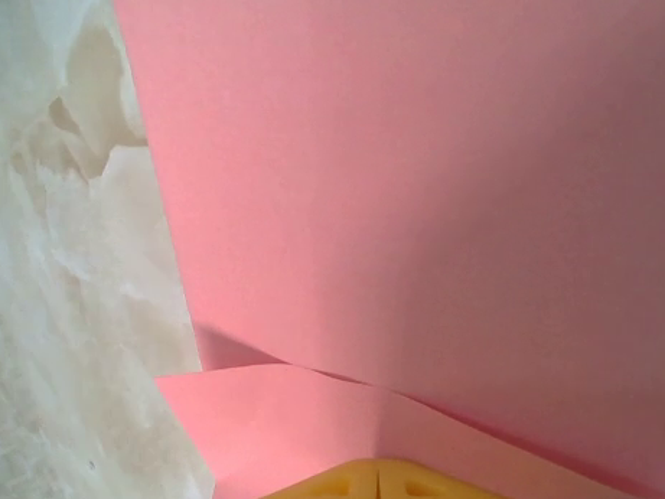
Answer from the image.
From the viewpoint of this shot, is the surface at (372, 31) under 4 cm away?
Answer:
No
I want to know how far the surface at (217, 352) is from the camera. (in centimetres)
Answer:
11.6 cm, roughly.
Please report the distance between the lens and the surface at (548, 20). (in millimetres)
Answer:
Close to 54 mm.
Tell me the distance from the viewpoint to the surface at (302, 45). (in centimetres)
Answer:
Looks like 7.9 cm.
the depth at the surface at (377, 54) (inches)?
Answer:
Estimated at 2.8 in.
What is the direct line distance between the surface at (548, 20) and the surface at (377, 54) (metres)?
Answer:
Best guess: 0.022 m.
